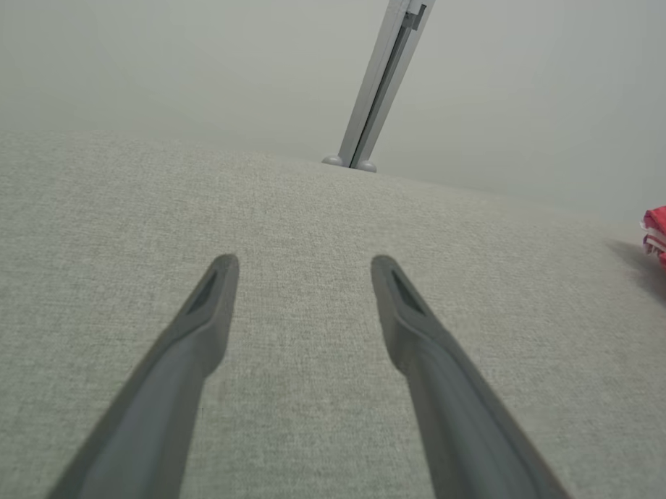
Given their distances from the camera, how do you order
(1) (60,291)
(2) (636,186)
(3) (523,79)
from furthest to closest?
(2) (636,186) → (3) (523,79) → (1) (60,291)

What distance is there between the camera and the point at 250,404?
14.5cm

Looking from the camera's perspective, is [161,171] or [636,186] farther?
[636,186]

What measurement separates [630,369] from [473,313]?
10.8 centimetres

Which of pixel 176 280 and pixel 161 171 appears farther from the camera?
pixel 161 171

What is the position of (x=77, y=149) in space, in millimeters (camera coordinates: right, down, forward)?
(-196, -77, 257)

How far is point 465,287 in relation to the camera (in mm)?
243

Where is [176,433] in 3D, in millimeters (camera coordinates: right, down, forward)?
(-29, 34, 63)

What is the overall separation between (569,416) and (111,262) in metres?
0.25

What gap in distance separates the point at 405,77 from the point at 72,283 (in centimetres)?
58.2

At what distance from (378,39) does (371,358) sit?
0.53m

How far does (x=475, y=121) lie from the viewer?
2.159ft

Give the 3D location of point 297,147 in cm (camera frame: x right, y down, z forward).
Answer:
(-6.5, -18.6, 63.6)

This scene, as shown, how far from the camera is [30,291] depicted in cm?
15.3

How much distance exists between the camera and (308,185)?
0.30 meters

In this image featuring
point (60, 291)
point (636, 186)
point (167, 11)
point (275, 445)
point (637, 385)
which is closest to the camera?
point (275, 445)

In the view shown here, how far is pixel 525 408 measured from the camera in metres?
0.18

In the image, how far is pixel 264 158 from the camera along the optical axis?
332 mm

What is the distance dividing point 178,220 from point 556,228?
375 millimetres

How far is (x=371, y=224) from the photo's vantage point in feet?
0.90

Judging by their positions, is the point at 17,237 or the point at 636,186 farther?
the point at 636,186

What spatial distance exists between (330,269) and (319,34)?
0.45 meters

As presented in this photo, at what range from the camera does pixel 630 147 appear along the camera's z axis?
728 mm
